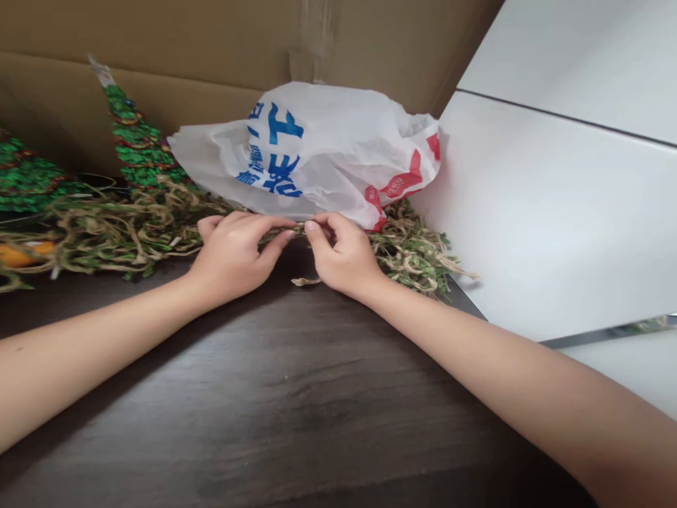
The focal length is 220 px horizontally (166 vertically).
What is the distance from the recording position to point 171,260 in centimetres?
27.4

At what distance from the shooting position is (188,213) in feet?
0.982

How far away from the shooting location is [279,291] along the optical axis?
0.855 ft

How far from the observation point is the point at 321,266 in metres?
0.232

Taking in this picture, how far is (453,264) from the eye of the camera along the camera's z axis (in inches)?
10.33

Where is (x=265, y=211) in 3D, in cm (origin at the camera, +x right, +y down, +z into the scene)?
(-9.6, -7.3, 29.4)

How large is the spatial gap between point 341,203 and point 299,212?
61 millimetres

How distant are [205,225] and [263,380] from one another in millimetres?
203

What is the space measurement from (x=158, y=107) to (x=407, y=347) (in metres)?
0.642

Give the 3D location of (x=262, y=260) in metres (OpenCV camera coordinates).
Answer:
(-0.077, 0.009, 0.227)

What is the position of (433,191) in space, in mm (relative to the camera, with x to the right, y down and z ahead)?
(142, -123, 337)

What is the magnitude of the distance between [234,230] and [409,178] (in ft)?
0.679

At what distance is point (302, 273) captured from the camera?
0.899 feet

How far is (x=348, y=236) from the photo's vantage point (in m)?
0.232

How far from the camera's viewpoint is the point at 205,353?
20.2cm

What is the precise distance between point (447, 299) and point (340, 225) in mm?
187

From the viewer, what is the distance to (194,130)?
8.78 inches
